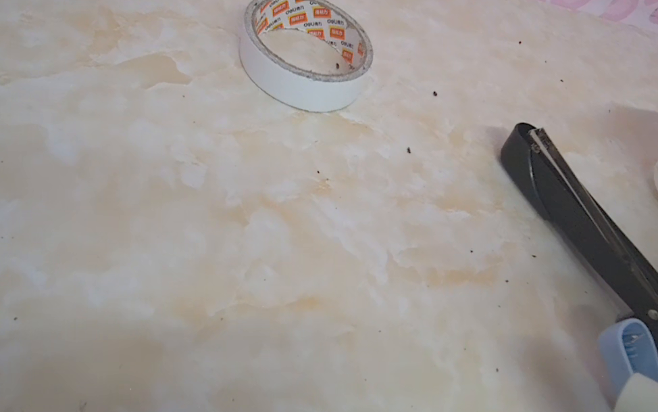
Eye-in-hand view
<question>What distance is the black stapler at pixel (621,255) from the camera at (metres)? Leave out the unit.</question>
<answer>0.278</answer>
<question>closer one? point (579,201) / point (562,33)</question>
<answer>point (579,201)</answer>
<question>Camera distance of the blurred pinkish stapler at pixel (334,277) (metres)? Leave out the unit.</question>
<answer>not found</answer>
